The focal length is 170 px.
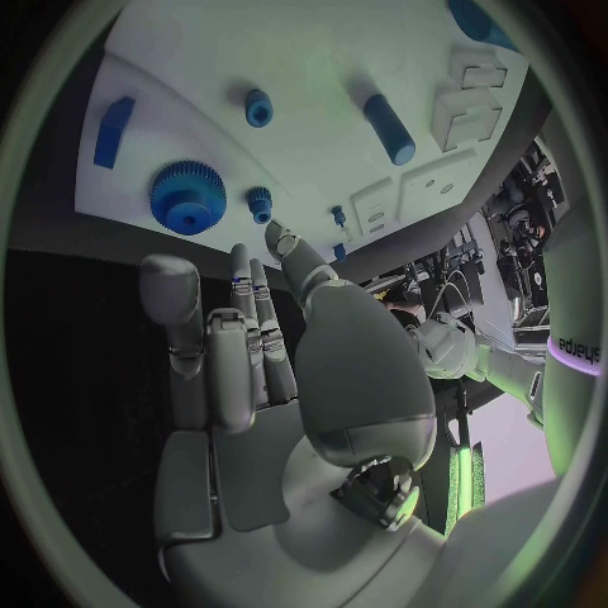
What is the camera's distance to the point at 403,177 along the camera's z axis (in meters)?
0.156

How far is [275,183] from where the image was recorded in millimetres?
133

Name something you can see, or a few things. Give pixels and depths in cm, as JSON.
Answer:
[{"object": "small blue gear", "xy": [189, 196], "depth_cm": 9.7}]

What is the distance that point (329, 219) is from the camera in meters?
0.214

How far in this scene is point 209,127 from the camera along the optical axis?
2.91 inches

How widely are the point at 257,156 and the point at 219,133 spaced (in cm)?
2.9

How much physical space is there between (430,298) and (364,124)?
1.490m

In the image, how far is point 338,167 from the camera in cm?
13.1

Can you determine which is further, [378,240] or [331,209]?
[378,240]

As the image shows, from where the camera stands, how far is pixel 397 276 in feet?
4.763

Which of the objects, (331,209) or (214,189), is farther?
(331,209)

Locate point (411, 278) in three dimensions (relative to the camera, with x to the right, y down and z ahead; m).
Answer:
(0.964, -0.176, 1.287)

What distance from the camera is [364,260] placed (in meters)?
0.425

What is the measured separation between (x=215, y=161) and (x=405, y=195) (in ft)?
0.711

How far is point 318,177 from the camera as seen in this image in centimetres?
13.8

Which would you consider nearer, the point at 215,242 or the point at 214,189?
the point at 214,189

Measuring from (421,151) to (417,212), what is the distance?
0.425ft

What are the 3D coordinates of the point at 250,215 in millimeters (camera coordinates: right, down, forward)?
(-51, -73, 164)
